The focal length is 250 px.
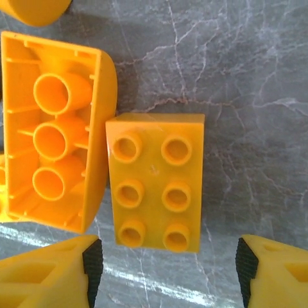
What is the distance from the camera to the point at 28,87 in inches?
3.40

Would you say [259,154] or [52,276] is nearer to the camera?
[52,276]

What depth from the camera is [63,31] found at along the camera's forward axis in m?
0.094

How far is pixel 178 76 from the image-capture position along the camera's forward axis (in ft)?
0.297

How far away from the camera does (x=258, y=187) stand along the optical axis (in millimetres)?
97

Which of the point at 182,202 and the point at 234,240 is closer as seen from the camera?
the point at 182,202

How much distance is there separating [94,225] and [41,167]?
43 mm

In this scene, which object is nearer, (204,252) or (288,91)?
(288,91)

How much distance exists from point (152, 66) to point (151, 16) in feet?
0.054

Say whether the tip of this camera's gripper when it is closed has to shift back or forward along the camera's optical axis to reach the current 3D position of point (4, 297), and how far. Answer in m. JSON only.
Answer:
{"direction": "back", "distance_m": 0.033}

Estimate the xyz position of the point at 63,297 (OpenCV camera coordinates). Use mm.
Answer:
(-23, 36, 64)

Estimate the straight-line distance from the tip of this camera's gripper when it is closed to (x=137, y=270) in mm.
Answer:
39

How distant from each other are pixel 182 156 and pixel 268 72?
1.66 inches

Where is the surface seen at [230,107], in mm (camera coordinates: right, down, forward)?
(28, -17, 90)

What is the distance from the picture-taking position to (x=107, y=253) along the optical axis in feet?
0.402

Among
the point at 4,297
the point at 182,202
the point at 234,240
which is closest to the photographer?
the point at 4,297

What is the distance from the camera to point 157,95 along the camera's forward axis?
0.310 ft

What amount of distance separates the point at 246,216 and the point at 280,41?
6.7 cm

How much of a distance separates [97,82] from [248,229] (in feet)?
0.269

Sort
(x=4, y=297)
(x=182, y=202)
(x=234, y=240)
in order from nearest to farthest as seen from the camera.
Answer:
(x=4, y=297), (x=182, y=202), (x=234, y=240)

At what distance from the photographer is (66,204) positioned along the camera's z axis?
96 millimetres

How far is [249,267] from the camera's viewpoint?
7.9 cm

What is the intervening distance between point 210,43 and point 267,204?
0.065 m

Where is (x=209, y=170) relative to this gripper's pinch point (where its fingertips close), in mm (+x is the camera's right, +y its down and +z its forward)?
(16, -28, 6)

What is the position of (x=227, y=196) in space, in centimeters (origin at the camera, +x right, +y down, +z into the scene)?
(3.0, 1.7, 10.1)

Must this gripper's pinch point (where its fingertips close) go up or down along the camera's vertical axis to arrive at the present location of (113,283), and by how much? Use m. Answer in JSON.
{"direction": "down", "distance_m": 0.031}

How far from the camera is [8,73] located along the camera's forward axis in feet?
0.262
